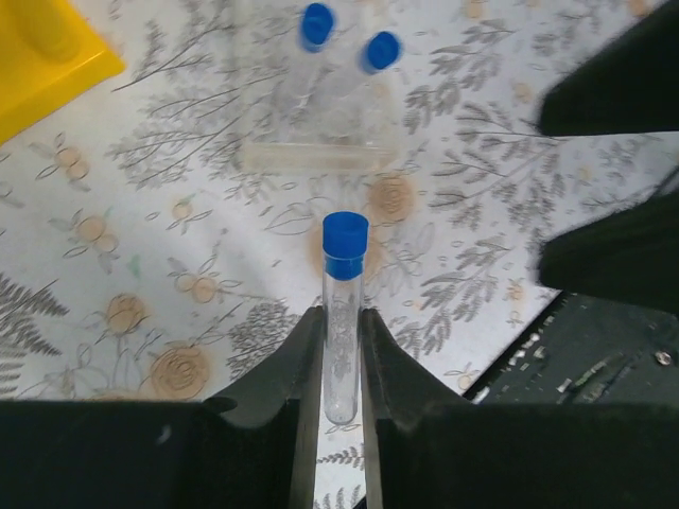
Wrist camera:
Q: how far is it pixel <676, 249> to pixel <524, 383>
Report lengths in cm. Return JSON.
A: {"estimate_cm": 21.8}
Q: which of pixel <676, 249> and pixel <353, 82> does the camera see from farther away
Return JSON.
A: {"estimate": "pixel <353, 82>"}
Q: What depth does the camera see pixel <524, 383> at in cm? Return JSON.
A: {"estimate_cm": 27.4}
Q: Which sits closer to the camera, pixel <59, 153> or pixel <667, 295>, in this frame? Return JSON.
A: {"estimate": "pixel <667, 295>"}
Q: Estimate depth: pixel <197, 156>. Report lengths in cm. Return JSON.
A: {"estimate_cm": 23.9}
